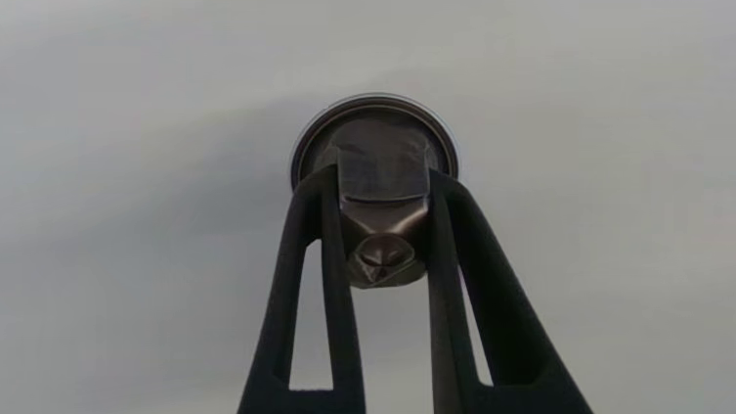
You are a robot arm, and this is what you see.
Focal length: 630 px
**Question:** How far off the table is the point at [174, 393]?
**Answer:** 0.0 centimeters

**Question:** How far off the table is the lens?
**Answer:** 17.8 centimeters

